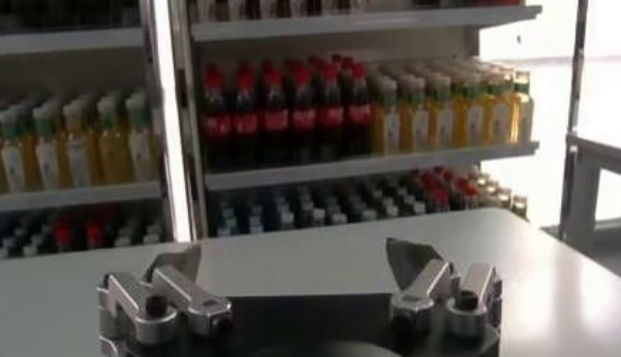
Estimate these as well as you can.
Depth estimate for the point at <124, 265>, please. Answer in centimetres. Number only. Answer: 56.8
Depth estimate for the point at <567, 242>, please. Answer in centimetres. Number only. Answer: 119.4
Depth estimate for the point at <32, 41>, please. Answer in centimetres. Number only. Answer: 100.2
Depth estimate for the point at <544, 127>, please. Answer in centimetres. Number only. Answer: 184.0
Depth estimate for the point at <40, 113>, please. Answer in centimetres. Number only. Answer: 106.0
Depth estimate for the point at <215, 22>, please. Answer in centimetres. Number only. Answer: 110.3
